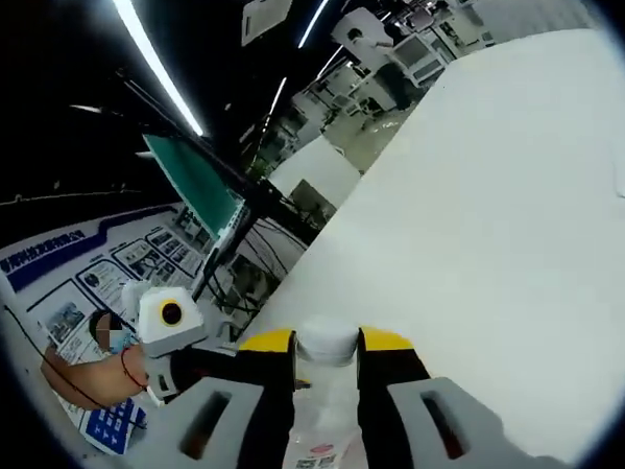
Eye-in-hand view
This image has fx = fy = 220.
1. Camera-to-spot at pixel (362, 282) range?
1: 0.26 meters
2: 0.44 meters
1: 0.26 meters
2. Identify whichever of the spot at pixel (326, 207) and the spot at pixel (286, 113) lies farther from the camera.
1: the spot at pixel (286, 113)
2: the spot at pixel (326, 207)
1: the spot at pixel (286, 113)
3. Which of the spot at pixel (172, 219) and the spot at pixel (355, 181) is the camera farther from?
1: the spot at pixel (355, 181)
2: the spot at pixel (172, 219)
2: the spot at pixel (172, 219)
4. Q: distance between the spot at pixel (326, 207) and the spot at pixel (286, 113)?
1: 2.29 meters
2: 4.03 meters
2: 4.03 meters
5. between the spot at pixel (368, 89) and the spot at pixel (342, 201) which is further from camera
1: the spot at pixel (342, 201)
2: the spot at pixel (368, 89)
2: the spot at pixel (368, 89)
